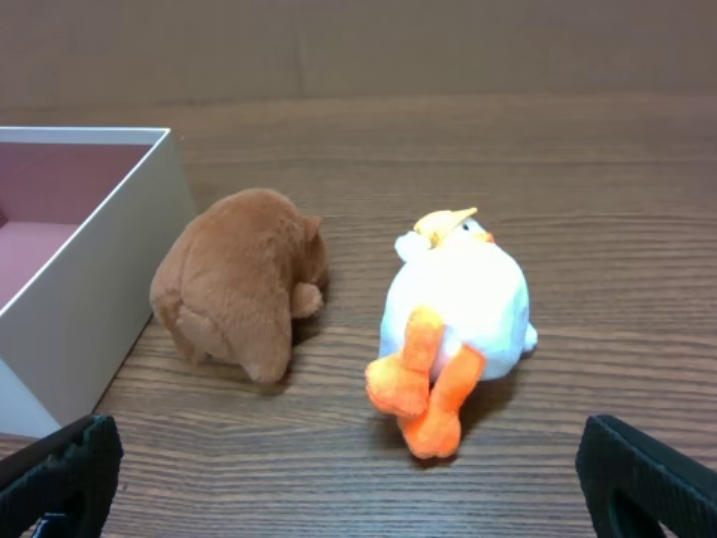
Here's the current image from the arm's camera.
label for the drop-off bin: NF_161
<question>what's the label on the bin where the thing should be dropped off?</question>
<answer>the drop-off bin's label is NF_161.</answer>
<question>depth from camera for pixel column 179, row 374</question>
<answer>Its depth is about 0.292 m.</answer>
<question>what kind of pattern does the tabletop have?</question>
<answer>it has a streaky wood grain pattern with darker and lighter lines.</answer>
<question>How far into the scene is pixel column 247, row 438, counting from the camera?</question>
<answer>It's 0.258 m away.</answer>
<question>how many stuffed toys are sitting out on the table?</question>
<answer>two stuffed toys</answer>
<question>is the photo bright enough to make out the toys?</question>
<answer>yes, the lighting is good enough to see the toys clearly.</answer>
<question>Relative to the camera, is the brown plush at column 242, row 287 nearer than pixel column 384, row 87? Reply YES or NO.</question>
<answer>YES</answer>
